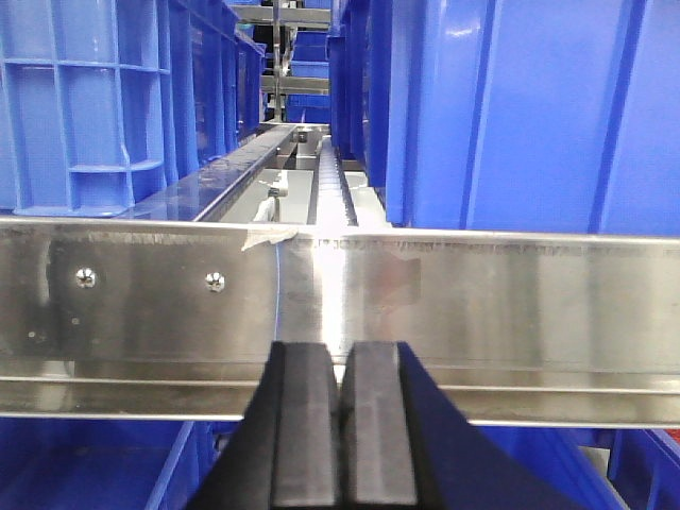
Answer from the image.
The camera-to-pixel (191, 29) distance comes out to 40.8 centimeters.
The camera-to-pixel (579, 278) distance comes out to 25.9 centimeters.
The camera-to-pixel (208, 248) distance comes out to 24.0 centimeters.
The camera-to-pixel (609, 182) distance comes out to 24.5 centimeters.
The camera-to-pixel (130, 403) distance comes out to 24.7 centimeters.
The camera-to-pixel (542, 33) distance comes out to 23.4 centimeters.
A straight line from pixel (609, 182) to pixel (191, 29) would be 32.0 centimeters long.
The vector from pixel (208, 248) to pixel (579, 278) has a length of 17.9 centimeters.
